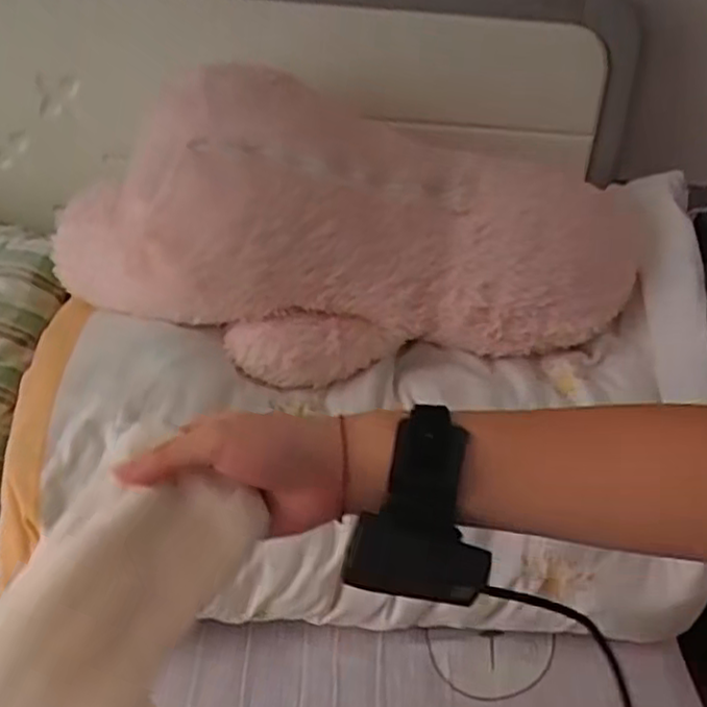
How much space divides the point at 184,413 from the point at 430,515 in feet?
1.449

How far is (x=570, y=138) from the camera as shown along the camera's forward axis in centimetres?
112.0

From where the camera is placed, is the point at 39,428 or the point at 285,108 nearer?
the point at 39,428

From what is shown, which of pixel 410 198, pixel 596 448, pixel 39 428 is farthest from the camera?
pixel 410 198

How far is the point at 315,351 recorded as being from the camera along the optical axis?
829 millimetres

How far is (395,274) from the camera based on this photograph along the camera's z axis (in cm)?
81.9

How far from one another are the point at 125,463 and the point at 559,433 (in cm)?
22.4

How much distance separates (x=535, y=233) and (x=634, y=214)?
25.5 centimetres

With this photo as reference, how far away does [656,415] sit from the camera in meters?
0.373

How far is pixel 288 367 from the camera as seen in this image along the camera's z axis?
31.47 inches

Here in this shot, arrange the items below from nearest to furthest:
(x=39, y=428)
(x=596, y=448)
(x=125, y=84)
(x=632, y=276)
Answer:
(x=596, y=448)
(x=39, y=428)
(x=632, y=276)
(x=125, y=84)

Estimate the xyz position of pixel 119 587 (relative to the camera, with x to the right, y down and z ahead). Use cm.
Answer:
(-10.9, 10.9, 33.7)

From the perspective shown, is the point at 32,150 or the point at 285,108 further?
the point at 32,150

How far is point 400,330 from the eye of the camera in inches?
33.01

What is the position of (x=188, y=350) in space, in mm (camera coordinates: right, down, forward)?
(-180, -3, 790)

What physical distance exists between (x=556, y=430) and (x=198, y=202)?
482mm

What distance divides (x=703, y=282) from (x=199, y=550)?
32.38 inches

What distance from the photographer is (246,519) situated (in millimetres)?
375

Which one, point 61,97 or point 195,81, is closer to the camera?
point 195,81

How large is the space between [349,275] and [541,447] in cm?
45.6

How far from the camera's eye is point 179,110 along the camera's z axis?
77.6cm

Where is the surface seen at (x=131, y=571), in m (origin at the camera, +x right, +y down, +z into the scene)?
(-0.105, 0.104, 0.345)

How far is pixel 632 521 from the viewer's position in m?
0.366
